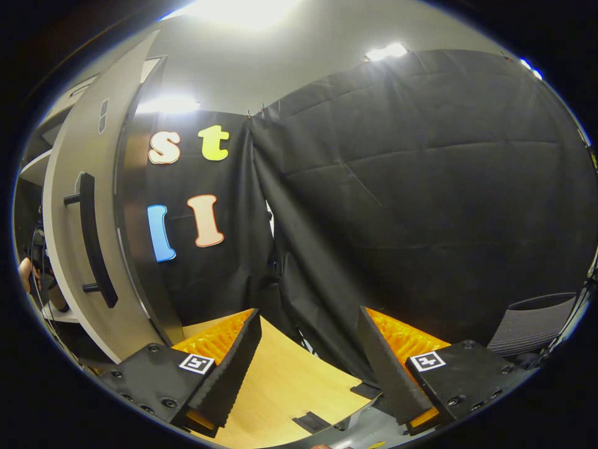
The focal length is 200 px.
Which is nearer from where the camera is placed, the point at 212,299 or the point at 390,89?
the point at 390,89

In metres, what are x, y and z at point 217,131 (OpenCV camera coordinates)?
(-0.528, -0.675, 1.059)

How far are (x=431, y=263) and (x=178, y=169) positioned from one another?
1.240m

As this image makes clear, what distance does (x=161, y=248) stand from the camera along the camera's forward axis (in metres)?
0.763

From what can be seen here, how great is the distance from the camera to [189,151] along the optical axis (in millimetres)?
940

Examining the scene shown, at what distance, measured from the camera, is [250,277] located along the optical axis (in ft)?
3.688

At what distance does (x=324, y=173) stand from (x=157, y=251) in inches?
33.29

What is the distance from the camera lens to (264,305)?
42.97 inches

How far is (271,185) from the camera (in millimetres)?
1039

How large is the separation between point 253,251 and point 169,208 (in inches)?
21.73

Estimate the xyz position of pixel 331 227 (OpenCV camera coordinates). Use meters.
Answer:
(0.132, 0.016, 0.793)

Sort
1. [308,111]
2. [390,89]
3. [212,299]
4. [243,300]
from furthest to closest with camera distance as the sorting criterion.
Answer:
[243,300]
[212,299]
[308,111]
[390,89]

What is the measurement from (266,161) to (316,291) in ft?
2.719

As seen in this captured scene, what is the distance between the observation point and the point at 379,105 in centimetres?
54.3

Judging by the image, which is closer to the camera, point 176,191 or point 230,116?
point 176,191

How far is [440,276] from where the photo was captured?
0.495 m

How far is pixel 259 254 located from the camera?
3.642 feet
